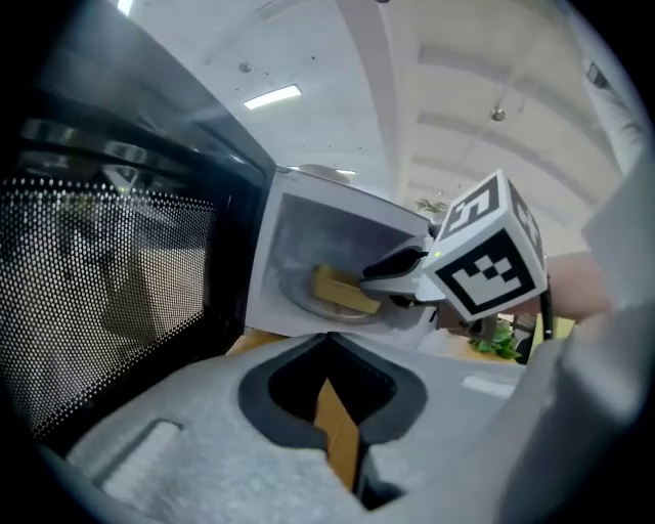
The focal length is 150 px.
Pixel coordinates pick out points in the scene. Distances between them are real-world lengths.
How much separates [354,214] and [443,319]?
15.6 cm

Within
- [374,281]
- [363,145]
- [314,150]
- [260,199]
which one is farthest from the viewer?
[314,150]

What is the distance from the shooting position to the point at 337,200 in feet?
0.623

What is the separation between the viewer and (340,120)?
9.289ft

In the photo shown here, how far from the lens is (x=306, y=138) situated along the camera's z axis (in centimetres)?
382.6

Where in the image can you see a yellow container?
[338,292]

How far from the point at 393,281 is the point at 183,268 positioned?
0.197 m

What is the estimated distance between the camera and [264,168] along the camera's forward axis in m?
0.136

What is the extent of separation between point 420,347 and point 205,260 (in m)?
0.376

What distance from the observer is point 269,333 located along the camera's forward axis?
0.232m

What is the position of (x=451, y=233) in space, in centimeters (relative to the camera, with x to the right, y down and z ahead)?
(8.6, -1.7, 8.8)

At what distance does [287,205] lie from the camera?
18.9cm

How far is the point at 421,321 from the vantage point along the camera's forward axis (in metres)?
0.252

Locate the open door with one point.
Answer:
[102,276]

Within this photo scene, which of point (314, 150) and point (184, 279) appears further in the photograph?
point (314, 150)

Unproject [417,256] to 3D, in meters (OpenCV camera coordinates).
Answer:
(0.108, -0.002, 0.169)

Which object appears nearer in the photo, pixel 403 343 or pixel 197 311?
pixel 197 311

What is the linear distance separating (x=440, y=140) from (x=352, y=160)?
8.568 ft

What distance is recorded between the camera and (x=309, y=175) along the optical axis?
0.178 m
